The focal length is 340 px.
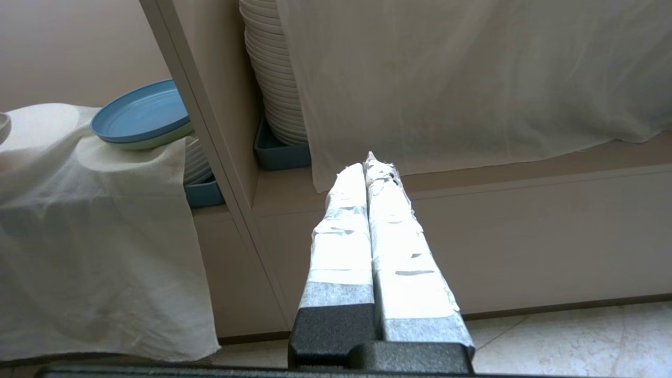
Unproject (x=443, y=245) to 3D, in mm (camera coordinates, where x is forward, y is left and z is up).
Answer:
(533, -167, -90)

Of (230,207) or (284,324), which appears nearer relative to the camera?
(230,207)

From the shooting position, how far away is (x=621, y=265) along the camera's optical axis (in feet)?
1.94

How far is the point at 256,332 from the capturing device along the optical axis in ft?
2.24

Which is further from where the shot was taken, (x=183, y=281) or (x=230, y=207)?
(x=183, y=281)

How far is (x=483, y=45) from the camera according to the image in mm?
429

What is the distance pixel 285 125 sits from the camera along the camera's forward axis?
515mm

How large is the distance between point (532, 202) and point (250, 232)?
41.1 centimetres

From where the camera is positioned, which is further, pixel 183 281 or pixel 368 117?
pixel 183 281

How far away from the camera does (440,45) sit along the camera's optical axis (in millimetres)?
429

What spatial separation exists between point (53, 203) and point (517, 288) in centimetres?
76.2

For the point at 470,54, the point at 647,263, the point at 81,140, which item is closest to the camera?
the point at 470,54

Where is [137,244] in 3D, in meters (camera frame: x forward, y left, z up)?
(0.488, 0.290, -0.082)

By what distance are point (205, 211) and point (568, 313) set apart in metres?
0.73

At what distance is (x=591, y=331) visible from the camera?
26.06 inches

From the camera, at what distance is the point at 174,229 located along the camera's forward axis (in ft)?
1.59

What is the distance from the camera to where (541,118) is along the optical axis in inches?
18.72

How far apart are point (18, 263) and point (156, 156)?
0.856 feet

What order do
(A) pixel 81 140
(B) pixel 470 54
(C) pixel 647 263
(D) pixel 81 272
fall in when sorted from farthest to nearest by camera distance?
(C) pixel 647 263, (A) pixel 81 140, (D) pixel 81 272, (B) pixel 470 54

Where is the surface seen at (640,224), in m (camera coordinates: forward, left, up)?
(0.526, -0.474, -0.057)

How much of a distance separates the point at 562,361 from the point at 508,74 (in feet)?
1.80

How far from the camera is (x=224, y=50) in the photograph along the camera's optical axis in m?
0.43

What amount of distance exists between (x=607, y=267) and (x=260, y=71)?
67.1 centimetres
